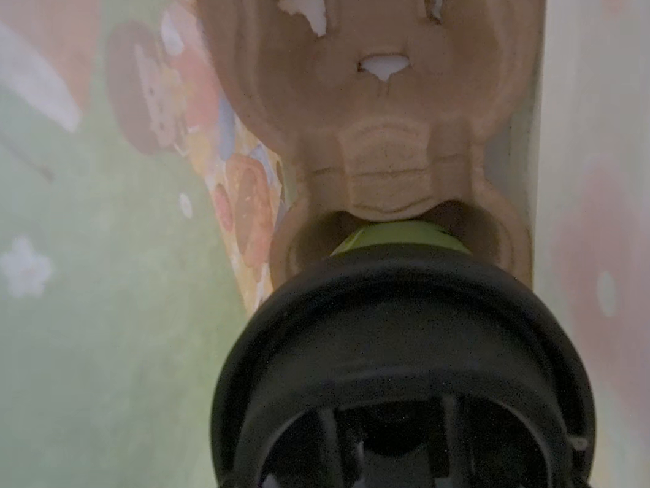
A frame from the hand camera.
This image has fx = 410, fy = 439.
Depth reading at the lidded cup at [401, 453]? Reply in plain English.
In this image, the depth of the lidded cup at [401, 453] is roughly 7.6 centimeters.
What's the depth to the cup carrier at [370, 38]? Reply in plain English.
By my estimate, the cup carrier at [370, 38] is 16.1 centimeters from the camera.
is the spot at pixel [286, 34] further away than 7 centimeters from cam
Yes
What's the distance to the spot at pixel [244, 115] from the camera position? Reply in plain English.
The camera is separated from the spot at pixel [244, 115] by 14.8 centimeters.
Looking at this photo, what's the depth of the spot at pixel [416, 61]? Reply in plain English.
The distance from the camera to the spot at pixel [416, 61] is 15.9 centimeters.
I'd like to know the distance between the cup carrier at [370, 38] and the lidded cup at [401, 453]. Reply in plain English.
The real-world distance between the cup carrier at [370, 38] and the lidded cup at [401, 453] is approximately 14.1 centimeters.
